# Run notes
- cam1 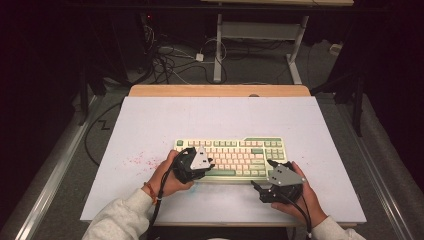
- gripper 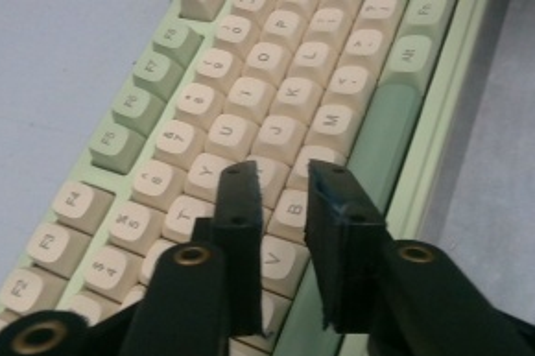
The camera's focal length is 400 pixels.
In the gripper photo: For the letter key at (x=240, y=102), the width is 1.7 centimetres.
